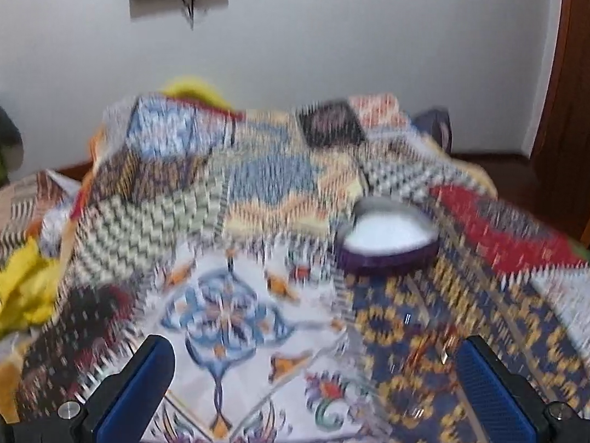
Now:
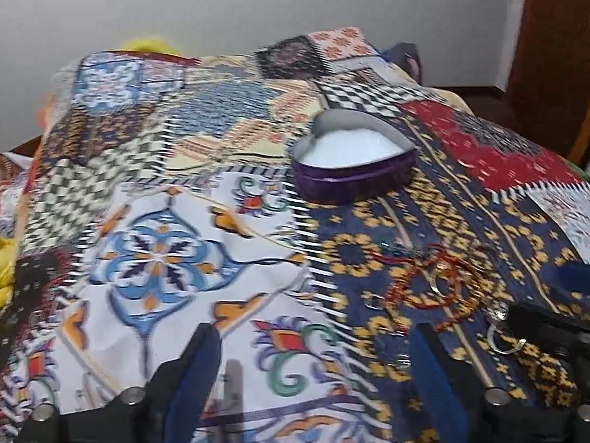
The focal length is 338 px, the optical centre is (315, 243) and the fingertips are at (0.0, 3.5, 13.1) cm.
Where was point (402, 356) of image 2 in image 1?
[413, 409]
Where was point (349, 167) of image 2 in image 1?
[384, 255]
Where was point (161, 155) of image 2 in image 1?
[219, 218]
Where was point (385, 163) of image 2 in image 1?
[414, 252]
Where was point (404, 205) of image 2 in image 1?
[427, 284]
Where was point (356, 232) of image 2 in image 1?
[386, 306]
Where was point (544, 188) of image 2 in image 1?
[549, 271]
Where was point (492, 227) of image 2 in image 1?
[498, 307]
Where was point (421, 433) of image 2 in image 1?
out of view
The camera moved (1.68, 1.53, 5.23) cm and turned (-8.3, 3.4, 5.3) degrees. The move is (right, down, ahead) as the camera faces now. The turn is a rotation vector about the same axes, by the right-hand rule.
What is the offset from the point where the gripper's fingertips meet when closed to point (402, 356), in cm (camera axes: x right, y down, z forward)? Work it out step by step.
Same point in image 1: (413, 409)
Lens distortion: too large to triangulate
Depth by eye ≈ 16.5 cm
Right of the camera ≈ 4.6 cm
Down from the camera ≈ 5.9 cm
From the fingertips = (right, down, depth) − fingertips = (4.6, 5.9, 16.5) − (0.0, 3.5, 13.1) = (4.6, 2.4, 3.4) cm
Is that point where the fingertips would close? no
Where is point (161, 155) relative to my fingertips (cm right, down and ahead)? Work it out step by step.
Same point in image 1: (219, 218)
Lens distortion: too large to triangulate
Depth by eye ≈ 29.0 cm
Right of the camera ≈ -14.6 cm
Down from the camera ≈ -8.3 cm
From the fingertips = (right, down, depth) − fingertips = (-14.6, -8.3, 29.0) − (0.0, 3.5, 13.1) = (-14.6, -11.8, 15.9) cm
Is that point where the fingertips would close? no
